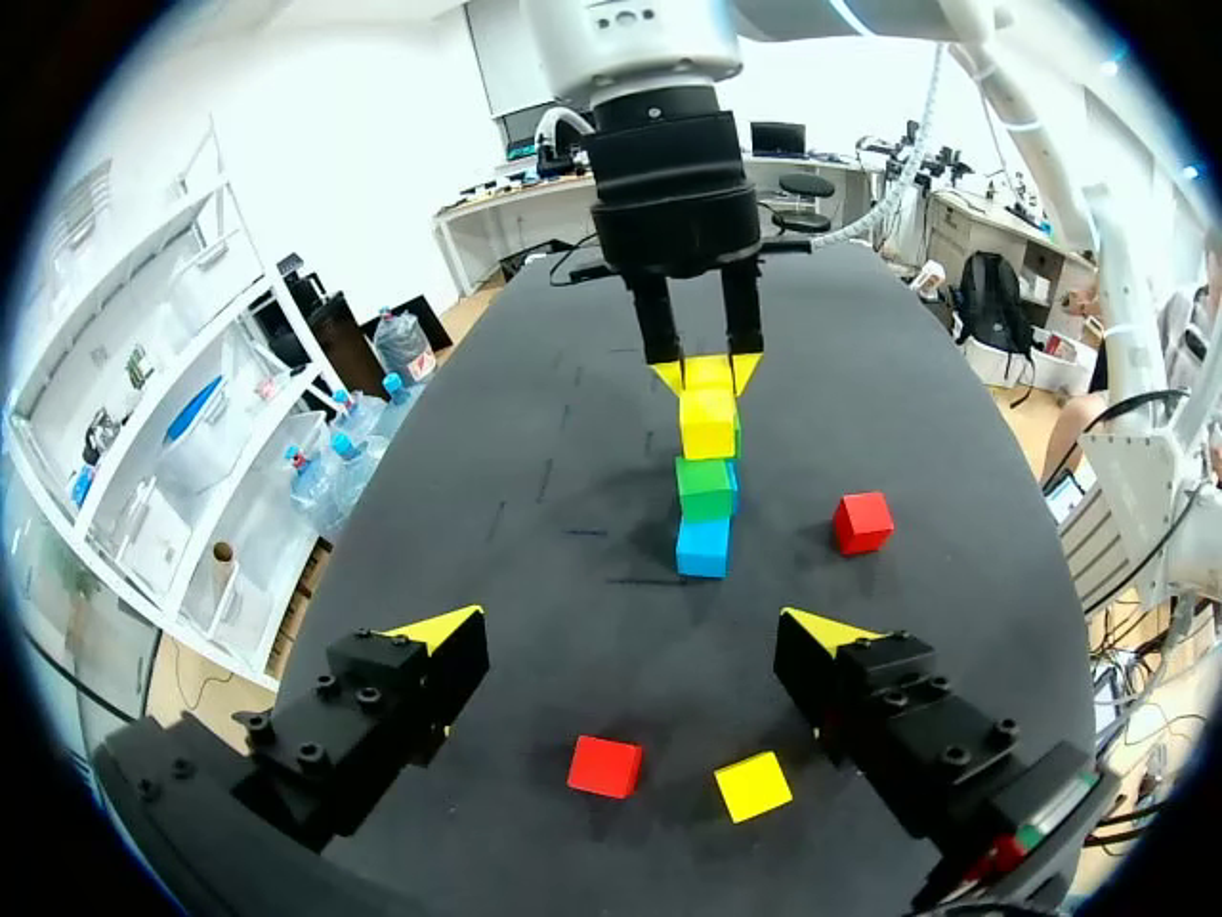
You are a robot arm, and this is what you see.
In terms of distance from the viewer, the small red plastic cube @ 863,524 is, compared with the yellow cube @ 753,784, farther.
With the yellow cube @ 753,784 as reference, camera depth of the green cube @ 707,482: farther.
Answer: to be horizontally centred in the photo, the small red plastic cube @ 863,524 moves left.
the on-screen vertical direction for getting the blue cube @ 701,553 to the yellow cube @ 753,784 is down
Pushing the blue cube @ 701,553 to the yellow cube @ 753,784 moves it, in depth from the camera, closer
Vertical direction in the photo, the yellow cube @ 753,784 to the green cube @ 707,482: up.
